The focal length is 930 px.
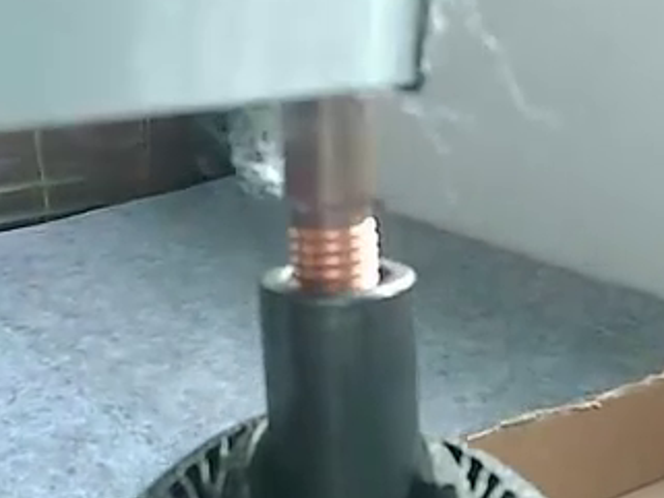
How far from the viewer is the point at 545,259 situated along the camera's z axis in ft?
2.00

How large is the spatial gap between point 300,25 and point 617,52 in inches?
19.05

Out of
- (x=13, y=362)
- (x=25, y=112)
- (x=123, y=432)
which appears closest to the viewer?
(x=25, y=112)

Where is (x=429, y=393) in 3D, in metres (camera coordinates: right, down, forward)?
(0.048, 0.071, 0.454)

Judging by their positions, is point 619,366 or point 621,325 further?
point 621,325

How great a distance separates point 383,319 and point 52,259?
1.863 feet

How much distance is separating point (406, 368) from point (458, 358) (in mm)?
382

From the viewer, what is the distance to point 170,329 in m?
0.53

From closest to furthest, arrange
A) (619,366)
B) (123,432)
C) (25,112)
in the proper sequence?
(25,112) → (123,432) → (619,366)

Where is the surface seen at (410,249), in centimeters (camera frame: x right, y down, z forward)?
(5.4, 0.0, 63.5)

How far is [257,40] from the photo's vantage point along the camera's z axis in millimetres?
83

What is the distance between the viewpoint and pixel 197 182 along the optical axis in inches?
31.48

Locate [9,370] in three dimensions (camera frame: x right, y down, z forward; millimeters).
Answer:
(-164, 63, 492)

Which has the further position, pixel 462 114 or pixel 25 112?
pixel 462 114

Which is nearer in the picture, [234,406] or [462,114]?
[234,406]

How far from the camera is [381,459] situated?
10.9 cm

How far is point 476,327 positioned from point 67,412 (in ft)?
0.72

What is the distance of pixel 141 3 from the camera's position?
0.07m

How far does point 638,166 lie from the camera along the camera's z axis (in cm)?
53.9

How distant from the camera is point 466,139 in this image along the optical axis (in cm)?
64.0

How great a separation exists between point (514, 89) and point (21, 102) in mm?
559

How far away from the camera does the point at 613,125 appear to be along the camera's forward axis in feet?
1.79

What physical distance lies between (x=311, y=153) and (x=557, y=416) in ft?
0.83
